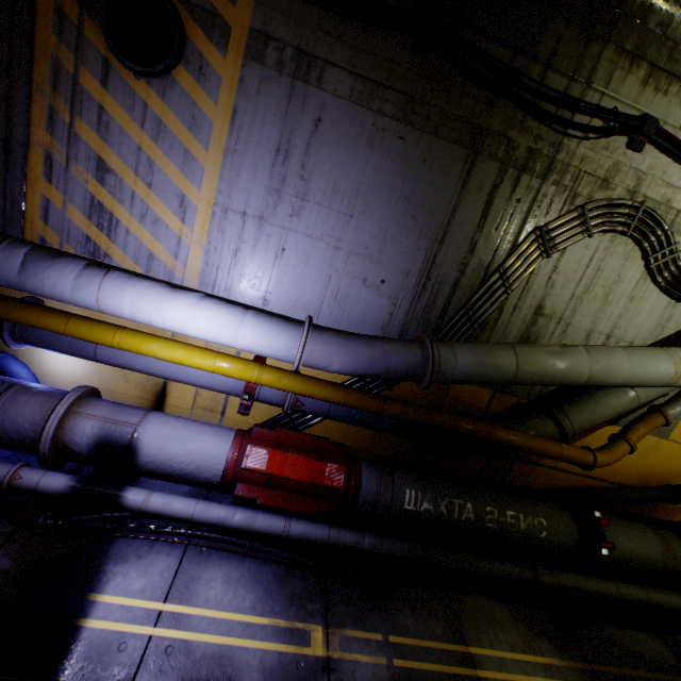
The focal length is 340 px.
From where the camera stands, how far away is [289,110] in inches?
156

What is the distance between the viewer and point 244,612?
3.12 meters

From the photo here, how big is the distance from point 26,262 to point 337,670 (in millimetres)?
4604

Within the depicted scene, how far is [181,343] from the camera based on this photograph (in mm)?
3736

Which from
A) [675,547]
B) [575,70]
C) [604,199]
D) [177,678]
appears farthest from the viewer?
[675,547]

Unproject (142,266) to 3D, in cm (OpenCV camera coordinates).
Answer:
(-255, -95, 438)

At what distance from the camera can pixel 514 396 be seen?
212 inches

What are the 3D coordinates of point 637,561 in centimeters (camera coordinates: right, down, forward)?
(430, 319, 492)

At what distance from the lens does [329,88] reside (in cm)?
394

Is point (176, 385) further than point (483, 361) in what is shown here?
Yes

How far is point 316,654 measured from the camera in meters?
2.99

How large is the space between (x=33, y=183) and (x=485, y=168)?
5.48m

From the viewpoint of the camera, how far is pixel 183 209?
13.8 feet

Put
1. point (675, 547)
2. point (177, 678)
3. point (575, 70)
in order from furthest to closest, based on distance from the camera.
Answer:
point (675, 547) > point (575, 70) > point (177, 678)

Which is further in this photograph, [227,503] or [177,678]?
[227,503]

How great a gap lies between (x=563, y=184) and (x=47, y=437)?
6765mm

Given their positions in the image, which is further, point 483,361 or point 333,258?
point 333,258

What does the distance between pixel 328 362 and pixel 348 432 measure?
2.10m

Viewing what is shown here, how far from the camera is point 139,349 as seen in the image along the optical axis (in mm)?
3611

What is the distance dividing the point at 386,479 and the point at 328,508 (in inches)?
32.7

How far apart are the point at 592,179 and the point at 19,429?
24.3 ft

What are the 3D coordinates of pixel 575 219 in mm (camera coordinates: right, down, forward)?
(3133, -1613, 4547)

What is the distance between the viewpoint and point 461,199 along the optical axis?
14.5 feet
